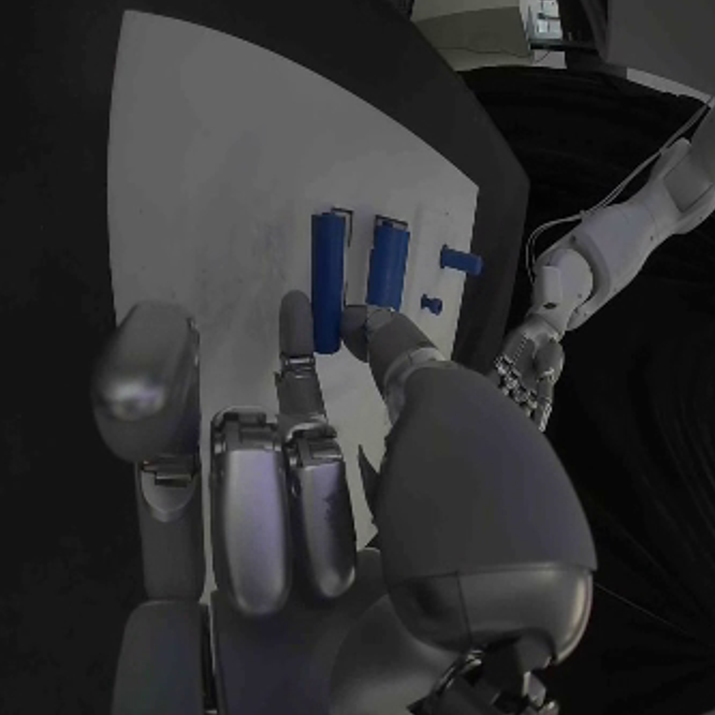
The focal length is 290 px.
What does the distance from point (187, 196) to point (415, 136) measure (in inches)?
7.62

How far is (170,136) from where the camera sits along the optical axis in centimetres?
9.6

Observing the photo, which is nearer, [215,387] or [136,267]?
[136,267]

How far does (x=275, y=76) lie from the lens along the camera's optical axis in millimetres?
124

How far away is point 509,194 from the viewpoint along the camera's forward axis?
0.479 meters

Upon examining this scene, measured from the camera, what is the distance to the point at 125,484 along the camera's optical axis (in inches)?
4.45

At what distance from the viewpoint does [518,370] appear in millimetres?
393

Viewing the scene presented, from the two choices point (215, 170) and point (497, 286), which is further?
point (497, 286)

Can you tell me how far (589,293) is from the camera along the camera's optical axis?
0.382 m

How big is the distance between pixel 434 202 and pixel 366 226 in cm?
11.2

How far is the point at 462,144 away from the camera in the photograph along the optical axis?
294 mm

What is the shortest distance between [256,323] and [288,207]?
55mm

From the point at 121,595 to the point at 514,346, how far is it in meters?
0.494

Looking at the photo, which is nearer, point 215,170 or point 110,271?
point 110,271

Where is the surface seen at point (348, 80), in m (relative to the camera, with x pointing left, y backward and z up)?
(0.006, -0.159, 0.146)

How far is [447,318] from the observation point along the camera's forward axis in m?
0.356

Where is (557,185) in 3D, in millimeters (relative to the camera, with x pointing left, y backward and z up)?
(-891, -1046, 636)
